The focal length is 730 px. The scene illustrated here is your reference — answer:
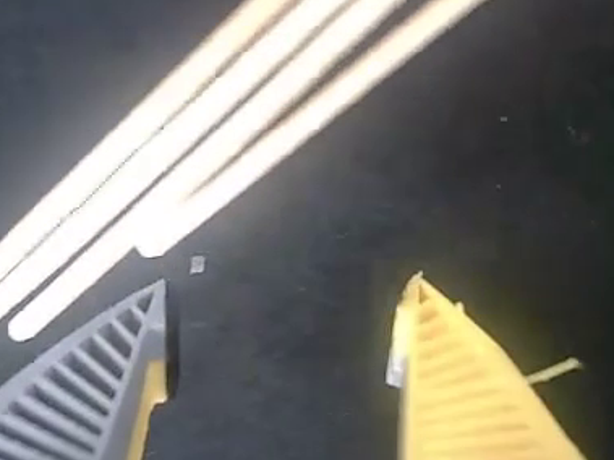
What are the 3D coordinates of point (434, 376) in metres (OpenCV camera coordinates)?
(0.018, 0.020, 0.106)

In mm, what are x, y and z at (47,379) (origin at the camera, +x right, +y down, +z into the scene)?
(-36, 21, 101)

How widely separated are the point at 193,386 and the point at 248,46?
0.078 m

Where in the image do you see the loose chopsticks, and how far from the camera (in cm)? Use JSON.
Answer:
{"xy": [284, 63], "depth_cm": 15.5}

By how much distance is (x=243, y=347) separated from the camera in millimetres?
170

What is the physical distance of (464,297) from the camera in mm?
169

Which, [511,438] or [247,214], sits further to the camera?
[247,214]

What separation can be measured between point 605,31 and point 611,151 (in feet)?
0.082

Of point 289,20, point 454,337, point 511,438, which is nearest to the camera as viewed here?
point 511,438

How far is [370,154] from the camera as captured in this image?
6.30 inches

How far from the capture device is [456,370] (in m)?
0.107

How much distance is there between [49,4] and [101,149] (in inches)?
1.27

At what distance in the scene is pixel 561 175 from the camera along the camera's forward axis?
16.3 cm

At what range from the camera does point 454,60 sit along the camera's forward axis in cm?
15.7

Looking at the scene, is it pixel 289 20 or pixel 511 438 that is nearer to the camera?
pixel 511 438

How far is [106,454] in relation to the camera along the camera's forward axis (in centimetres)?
9.1

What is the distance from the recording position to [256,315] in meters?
0.168
